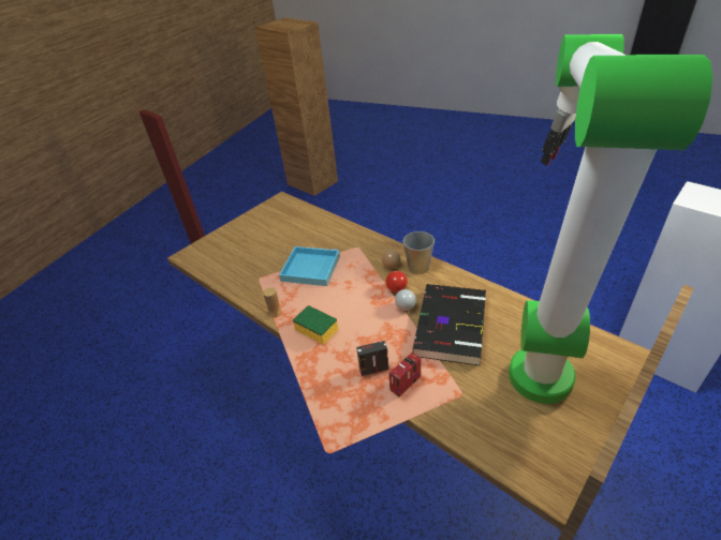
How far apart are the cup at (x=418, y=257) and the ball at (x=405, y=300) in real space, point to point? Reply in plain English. Around 0.16 metres, point to point.
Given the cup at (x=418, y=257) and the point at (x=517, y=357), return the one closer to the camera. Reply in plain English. The point at (x=517, y=357) is nearer.
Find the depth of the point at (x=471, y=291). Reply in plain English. Maybe 1.26 metres.
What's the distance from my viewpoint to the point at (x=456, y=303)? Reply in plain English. That's 1.23 metres.
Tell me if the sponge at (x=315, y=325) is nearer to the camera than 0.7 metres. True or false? false
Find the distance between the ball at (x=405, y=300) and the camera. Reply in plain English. Estimated at 1.23 metres.
